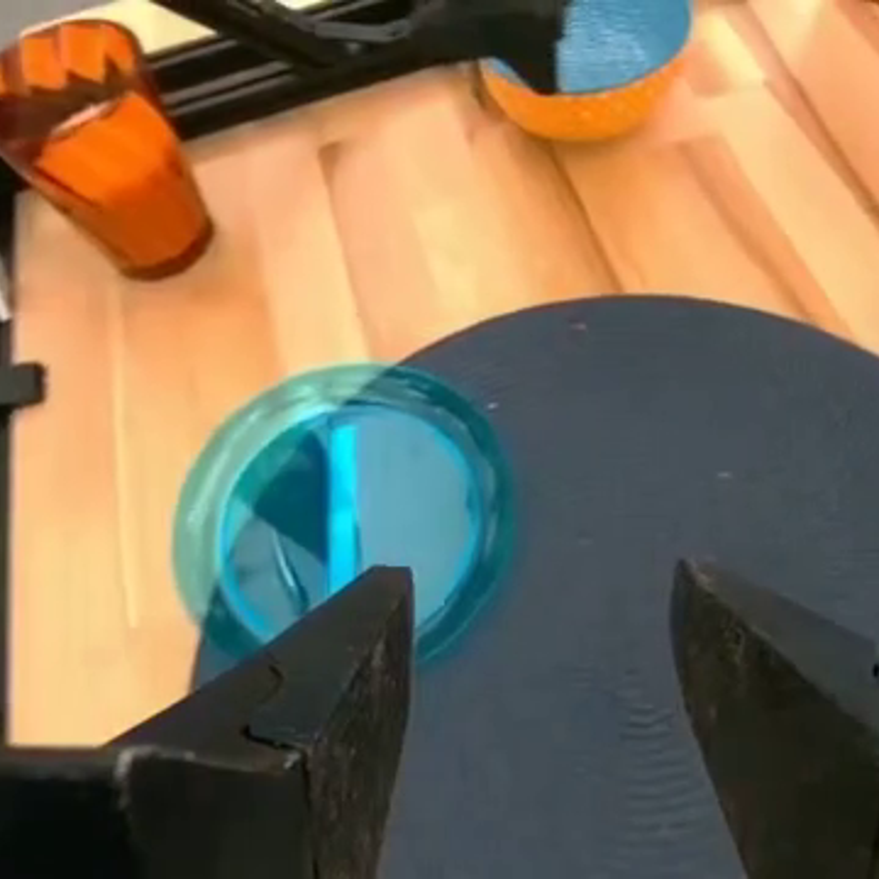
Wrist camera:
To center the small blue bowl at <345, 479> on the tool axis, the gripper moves 7.3 centimetres left and 9.3 centimetres down.
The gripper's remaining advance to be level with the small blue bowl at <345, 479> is 25.2 centimetres.
